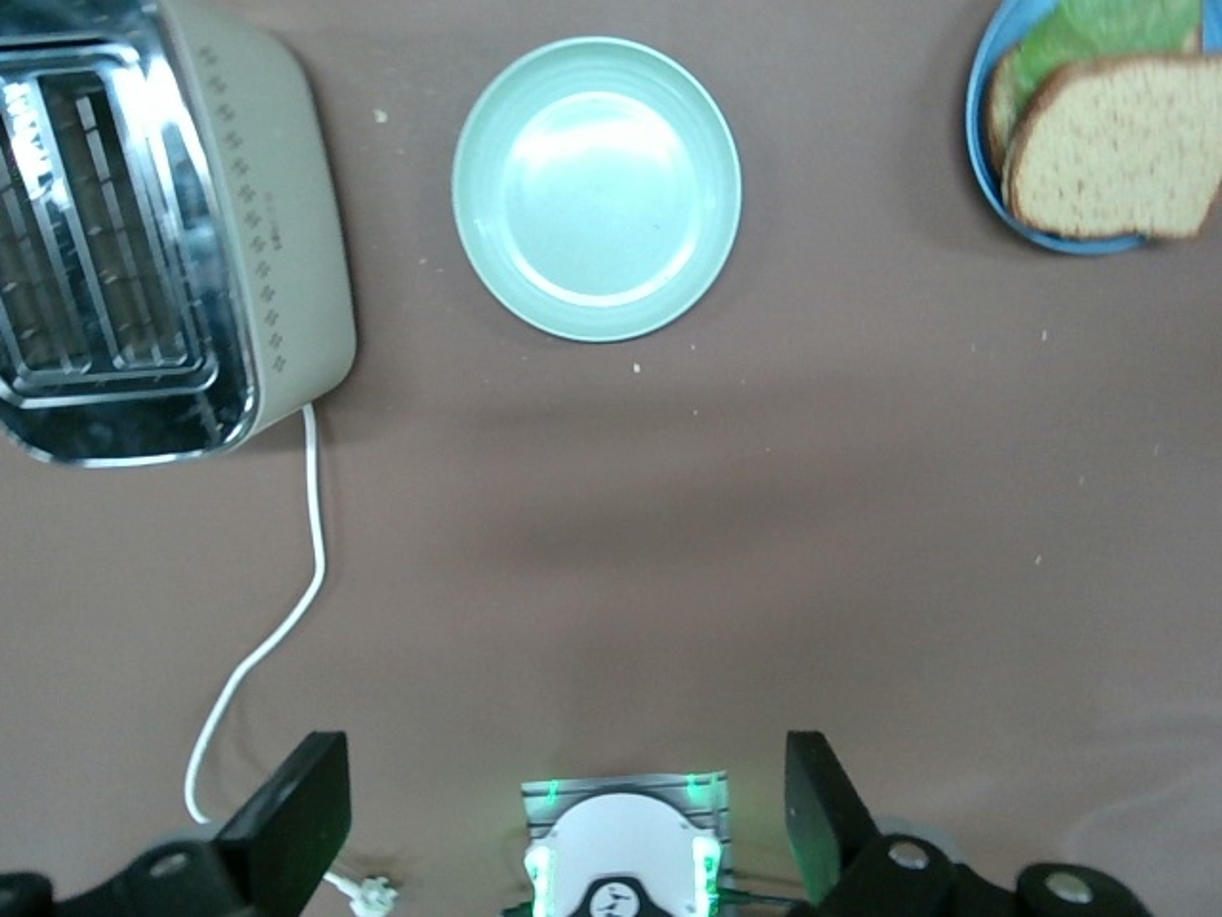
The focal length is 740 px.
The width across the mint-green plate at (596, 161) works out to 7.8 in.
